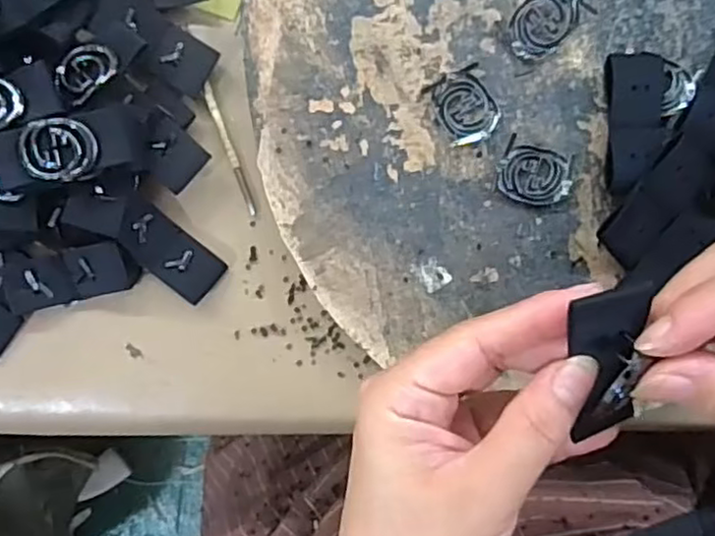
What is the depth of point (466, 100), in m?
0.312
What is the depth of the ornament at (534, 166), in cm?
31.4
